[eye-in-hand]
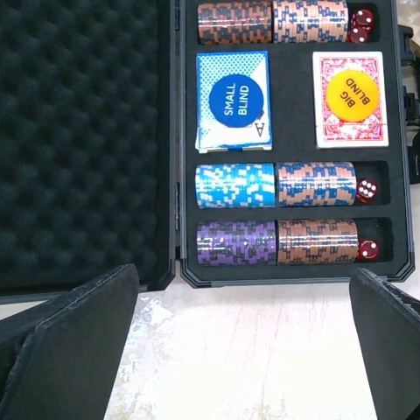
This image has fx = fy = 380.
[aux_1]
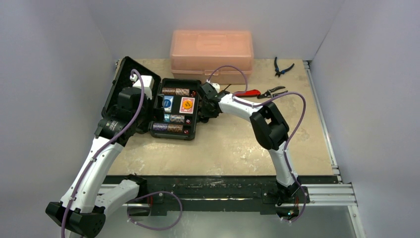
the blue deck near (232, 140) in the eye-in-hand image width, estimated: 6.4 centimetres
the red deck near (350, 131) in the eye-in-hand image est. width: 6.2 centimetres
